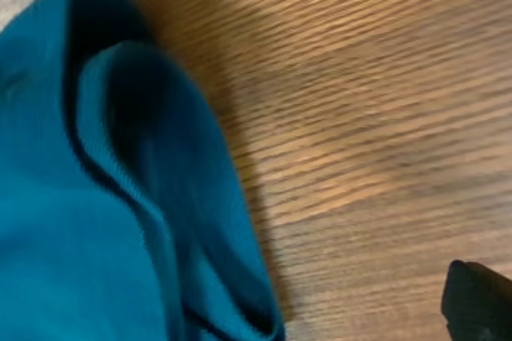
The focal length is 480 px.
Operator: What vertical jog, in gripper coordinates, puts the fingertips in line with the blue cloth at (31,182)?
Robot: The gripper should go 22 mm down.
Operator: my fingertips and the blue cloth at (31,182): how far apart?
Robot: I estimate 101 mm.
